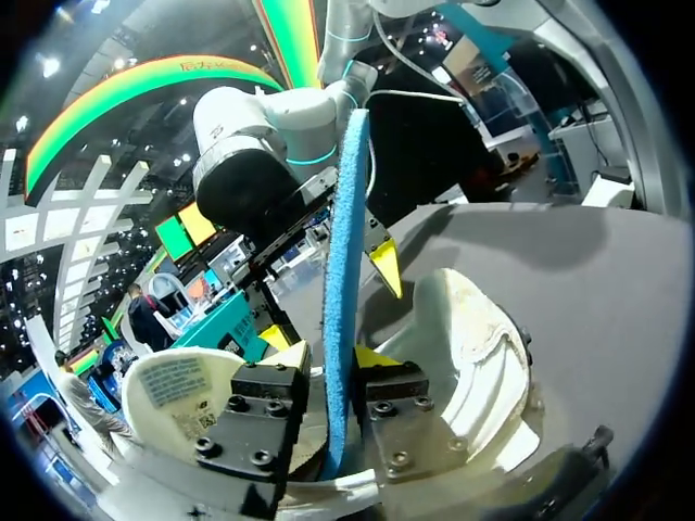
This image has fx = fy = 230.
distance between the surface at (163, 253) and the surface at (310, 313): 759 centimetres
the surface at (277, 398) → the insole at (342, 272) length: 5 centimetres
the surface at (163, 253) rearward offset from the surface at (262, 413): 574 centimetres
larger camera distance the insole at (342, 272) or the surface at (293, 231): the surface at (293, 231)
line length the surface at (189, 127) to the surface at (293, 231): 618 centimetres
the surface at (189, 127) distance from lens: 408 centimetres
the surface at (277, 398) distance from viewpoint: 7 centimetres
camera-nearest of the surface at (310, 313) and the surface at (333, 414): the surface at (333, 414)
